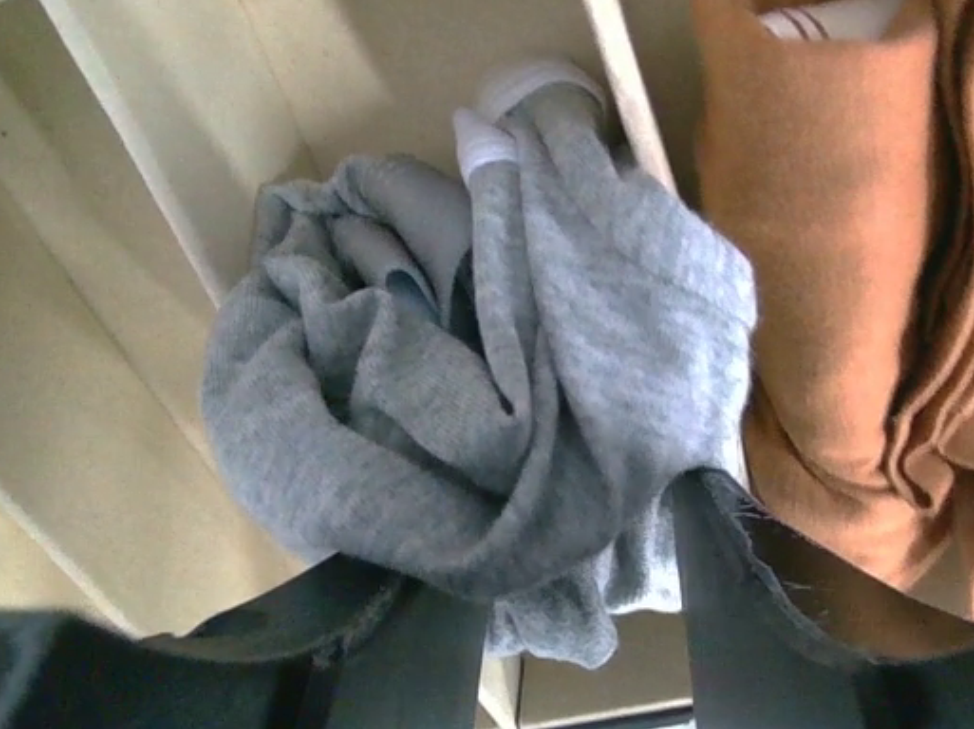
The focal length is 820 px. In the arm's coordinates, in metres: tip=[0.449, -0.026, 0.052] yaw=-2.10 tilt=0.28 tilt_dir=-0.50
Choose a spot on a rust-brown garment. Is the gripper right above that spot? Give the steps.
Rust-brown garment: pixel (899, 147)
Spot straight below the gripper: (580, 462)
Gap right in the picture ≈ 0.038 m
Gap up in the picture ≈ 0.065 m
Picture right, in the arm's axes = (cos(yaw), sin(yaw)) = (cos(-2.10), sin(-2.10)) = (-0.505, -0.863)
Picture up, in the arm's axes = (-sin(yaw), cos(yaw)) = (0.863, -0.505)
Move = gap right · picture right + gap up · picture up = 0.038 · (-0.505, -0.863) + 0.065 · (0.863, -0.505) = (0.037, -0.066) m
Goal = tip + move = (0.449, -0.026) + (0.037, -0.066) = (0.486, -0.092) m
Distance to move = √(0.037² + (-0.066)²) = 0.076 m
Lined up (within 0.02 m)? 0.076 ≥ 0.02, so no
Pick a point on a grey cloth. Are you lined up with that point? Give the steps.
Grey cloth: pixel (445, 460)
Spot straight below the gripper: (580, 462)
Gap right in the picture ≈ -0.016 m
Gap up in the picture ≈ 0.033 m
Picture right, in the arm's axes = (cos(yaw), sin(yaw)) = (cos(-2.10), sin(-2.10)) = (-0.505, -0.863)
Picture up, in the arm's axes = (-sin(yaw), cos(yaw)) = (0.863, -0.505)
Move = gap right · picture right + gap up · picture up = -0.016 · (-0.505, -0.863) + 0.033 · (0.863, -0.505) = (0.037, -0.003) m
Goal = tip + move = (0.449, -0.026) + (0.037, -0.003) = (0.486, -0.029) m
Distance to move = √(0.037² + (-0.003)²) = 0.037 m
Lined up (within 0.02 m)? 0.037 ≥ 0.02, so no
